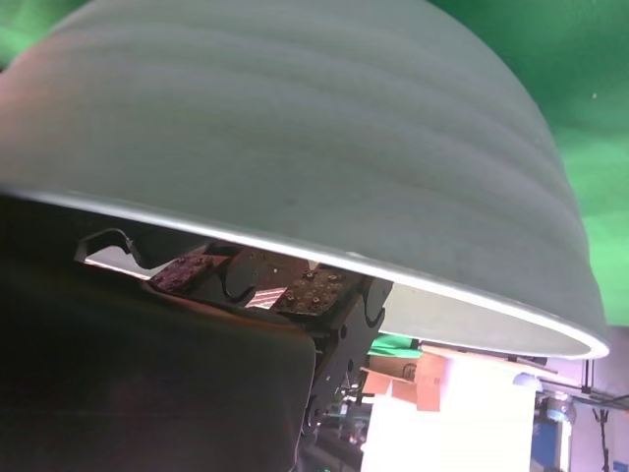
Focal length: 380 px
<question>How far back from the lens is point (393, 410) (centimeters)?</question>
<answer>About 277.0cm.</answer>
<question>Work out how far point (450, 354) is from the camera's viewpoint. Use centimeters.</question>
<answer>Approximately 227.6cm.</answer>
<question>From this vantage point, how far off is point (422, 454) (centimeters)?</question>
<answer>248.1cm or so.</answer>
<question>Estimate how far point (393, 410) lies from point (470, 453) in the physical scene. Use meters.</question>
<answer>Roughly 0.628m.</answer>
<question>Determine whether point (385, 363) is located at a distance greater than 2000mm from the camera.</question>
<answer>Yes.</answer>
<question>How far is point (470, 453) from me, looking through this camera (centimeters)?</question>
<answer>225.6cm from the camera.</answer>
